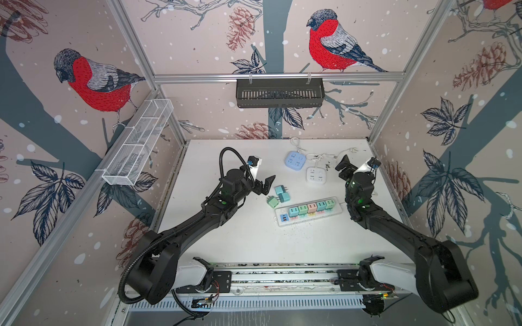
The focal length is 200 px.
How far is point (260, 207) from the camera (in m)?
0.953
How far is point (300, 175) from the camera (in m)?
1.060
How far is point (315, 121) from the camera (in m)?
1.178
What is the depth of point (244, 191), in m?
0.699
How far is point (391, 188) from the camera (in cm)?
106.9
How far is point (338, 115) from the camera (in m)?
1.154
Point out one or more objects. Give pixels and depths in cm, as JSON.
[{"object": "blue square power socket", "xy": [294, 160], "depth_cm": 108.9}, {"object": "blue socket white cable", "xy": [298, 149], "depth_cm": 116.5}]
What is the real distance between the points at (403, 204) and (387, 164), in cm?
22.7
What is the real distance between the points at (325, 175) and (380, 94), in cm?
51.8
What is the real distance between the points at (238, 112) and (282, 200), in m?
0.552
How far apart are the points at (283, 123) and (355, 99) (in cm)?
41.2
